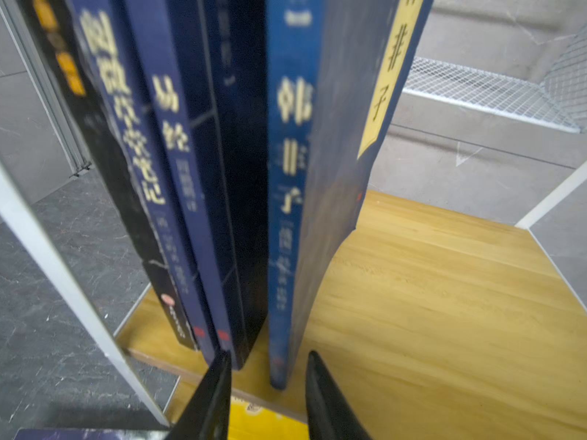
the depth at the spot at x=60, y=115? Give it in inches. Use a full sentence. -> The range from the camera to the spot at x=60, y=115 is 19.1 in.
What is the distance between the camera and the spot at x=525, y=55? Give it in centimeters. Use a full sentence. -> The depth of the spot at x=525, y=55 is 29.9 cm.
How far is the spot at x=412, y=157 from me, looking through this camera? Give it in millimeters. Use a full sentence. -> From where the picture was taken, the spot at x=412, y=157 is about 394 mm away.
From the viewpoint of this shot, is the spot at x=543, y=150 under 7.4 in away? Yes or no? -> No
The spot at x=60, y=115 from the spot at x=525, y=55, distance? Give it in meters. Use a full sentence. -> The actual distance between the spot at x=60, y=115 and the spot at x=525, y=55 is close to 0.782 m.
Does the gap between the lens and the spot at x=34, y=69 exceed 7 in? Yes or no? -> Yes
